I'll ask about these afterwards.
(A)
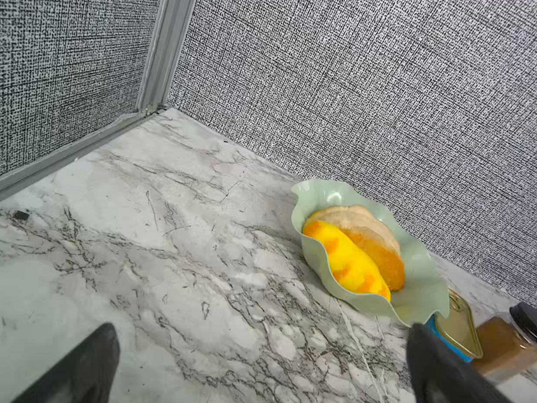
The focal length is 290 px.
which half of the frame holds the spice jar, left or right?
right
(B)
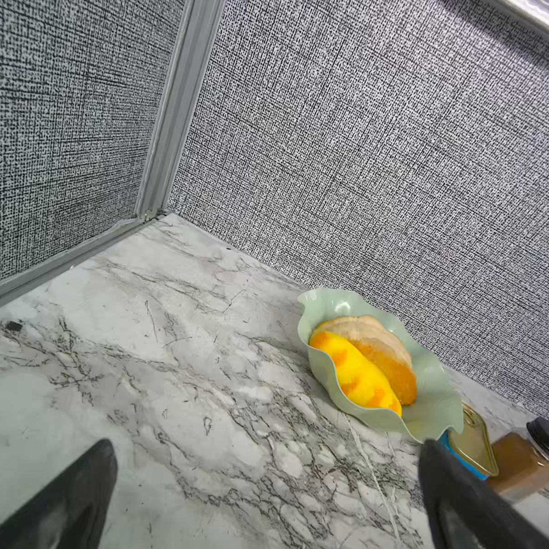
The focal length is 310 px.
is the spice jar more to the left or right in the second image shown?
right
